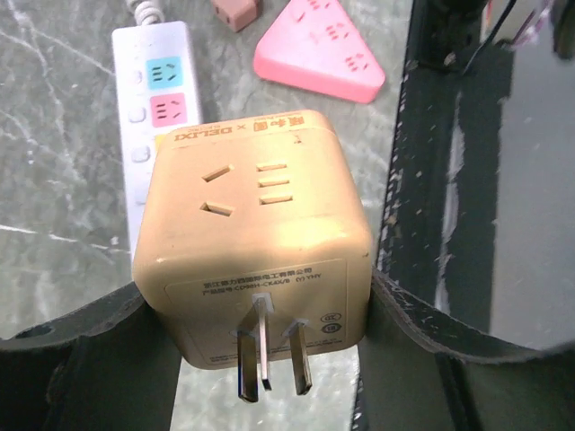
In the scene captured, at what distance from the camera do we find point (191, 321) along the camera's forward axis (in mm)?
100

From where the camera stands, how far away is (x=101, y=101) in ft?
1.355

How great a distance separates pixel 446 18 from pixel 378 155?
7.43 inches

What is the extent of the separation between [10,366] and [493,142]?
0.463 metres

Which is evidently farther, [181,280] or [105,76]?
[105,76]

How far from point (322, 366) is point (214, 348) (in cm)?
27.3

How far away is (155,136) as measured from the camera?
373 mm

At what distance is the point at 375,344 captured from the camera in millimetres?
113

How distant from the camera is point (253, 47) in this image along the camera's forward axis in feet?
1.440

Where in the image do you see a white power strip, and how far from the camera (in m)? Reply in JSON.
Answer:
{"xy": [154, 81], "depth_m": 0.388}

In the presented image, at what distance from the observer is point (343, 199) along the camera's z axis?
3.68 inches

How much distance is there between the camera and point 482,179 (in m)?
0.407

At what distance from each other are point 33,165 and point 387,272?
0.372 m

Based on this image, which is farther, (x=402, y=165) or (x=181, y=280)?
(x=402, y=165)

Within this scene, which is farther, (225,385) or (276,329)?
(225,385)

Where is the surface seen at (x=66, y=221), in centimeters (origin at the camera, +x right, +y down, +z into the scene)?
(-21.7, 0.6, 38.0)

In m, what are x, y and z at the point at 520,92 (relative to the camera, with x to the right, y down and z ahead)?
(0.266, -0.140, 0.437)

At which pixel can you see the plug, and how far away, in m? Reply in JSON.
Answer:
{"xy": [257, 224], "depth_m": 0.089}

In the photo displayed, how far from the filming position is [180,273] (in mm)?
88
